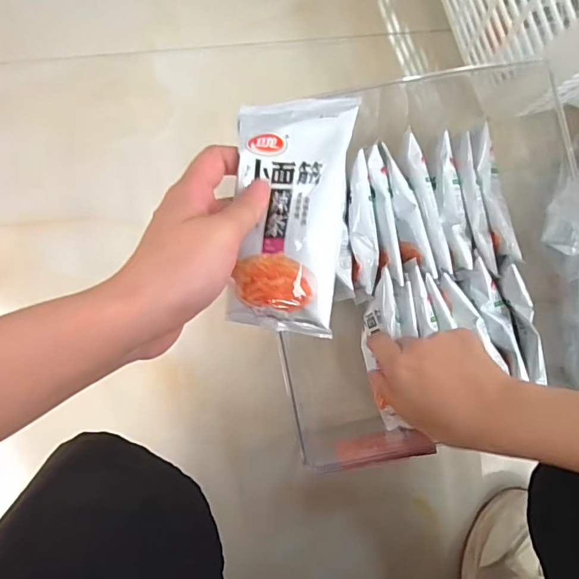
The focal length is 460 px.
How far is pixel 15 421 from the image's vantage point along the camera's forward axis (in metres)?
0.201

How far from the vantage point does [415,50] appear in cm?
51.3

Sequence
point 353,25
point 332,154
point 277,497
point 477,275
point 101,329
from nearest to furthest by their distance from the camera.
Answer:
point 101,329
point 332,154
point 477,275
point 277,497
point 353,25

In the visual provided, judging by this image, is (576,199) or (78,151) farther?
(78,151)

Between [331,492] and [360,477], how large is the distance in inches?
1.32

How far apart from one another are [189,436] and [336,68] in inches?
16.77

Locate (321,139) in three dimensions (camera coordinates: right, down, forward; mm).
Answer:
(18, -86, 266)

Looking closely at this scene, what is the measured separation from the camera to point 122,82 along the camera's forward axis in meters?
0.493

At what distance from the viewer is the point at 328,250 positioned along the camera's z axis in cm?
26.2

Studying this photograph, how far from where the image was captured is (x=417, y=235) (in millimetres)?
424

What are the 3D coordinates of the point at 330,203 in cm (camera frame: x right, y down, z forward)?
(2.3, -4.9, 26.3)

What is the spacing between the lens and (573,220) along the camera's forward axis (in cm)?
42.8

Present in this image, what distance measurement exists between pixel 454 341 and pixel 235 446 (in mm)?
254

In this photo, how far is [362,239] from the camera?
42.7 centimetres

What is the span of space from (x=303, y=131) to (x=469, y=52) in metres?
0.306

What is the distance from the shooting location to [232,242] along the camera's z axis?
236mm

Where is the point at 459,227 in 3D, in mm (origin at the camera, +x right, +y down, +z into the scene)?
(154, -56, 421)

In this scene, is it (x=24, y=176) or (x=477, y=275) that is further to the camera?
(x=24, y=176)

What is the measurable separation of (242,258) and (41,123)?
36.1 cm

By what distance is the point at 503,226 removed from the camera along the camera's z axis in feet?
1.387

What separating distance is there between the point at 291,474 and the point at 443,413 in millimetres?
209

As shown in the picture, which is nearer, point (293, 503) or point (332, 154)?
point (332, 154)

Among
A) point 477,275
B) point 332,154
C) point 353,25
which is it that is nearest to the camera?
point 332,154
